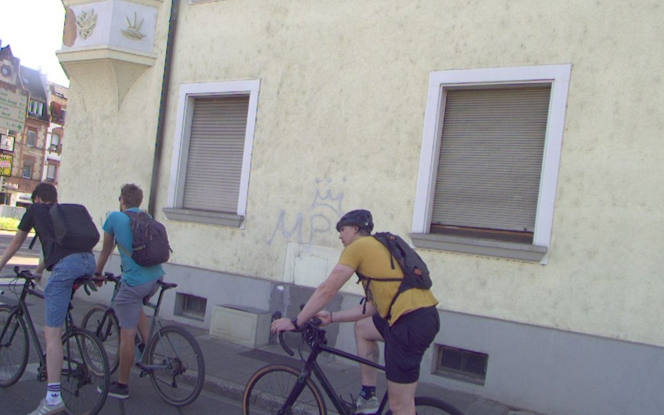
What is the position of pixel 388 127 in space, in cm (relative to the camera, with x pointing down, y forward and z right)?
(-96, 724, 69)

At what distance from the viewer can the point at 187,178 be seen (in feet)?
28.8

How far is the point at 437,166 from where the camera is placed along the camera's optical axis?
7070 mm

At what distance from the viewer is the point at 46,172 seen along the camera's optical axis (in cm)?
6413

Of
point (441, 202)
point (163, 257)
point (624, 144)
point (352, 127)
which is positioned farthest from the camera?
point (352, 127)

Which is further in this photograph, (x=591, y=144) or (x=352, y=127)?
(x=352, y=127)

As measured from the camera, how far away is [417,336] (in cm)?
345

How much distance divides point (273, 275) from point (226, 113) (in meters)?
2.58

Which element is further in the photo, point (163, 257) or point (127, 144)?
point (127, 144)

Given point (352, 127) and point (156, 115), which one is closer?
point (352, 127)

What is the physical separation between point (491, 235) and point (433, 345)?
3.52 m

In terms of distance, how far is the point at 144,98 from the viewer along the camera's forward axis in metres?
9.18

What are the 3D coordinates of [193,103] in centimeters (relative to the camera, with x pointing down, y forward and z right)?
(-159, 888, -222)

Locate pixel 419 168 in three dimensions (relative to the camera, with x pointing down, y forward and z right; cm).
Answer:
(-45, 701, 104)

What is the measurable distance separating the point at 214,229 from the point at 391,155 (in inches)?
113

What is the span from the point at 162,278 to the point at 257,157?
11.1ft

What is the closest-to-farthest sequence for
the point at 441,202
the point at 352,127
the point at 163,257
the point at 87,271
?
the point at 87,271 < the point at 163,257 < the point at 441,202 < the point at 352,127

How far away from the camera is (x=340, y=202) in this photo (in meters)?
7.41

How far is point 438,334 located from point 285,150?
189 inches

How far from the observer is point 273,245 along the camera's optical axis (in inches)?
307

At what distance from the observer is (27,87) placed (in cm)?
6377

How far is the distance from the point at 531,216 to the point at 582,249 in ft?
2.14

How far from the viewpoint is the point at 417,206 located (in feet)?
23.0
